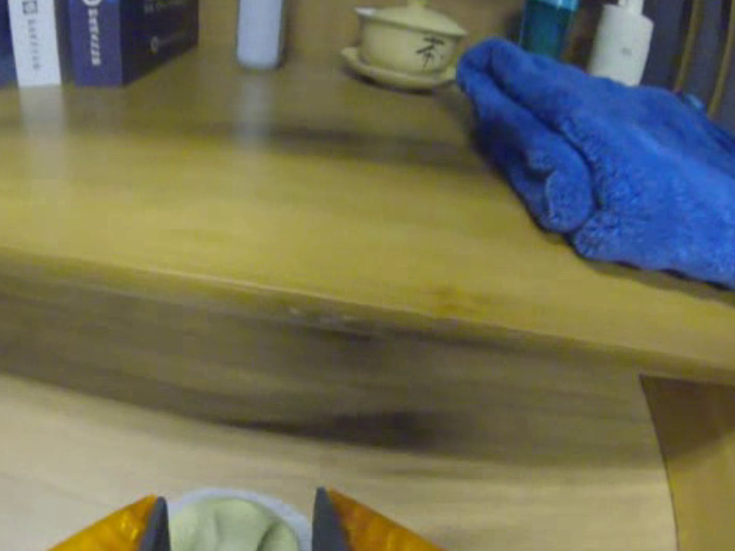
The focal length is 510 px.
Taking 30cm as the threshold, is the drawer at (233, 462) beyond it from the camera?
No
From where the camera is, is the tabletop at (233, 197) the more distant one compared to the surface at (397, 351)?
No
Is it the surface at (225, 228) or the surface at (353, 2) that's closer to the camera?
surface at (225, 228)
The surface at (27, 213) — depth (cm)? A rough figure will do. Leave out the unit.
16
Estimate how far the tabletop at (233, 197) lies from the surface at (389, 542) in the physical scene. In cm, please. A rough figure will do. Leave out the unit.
15
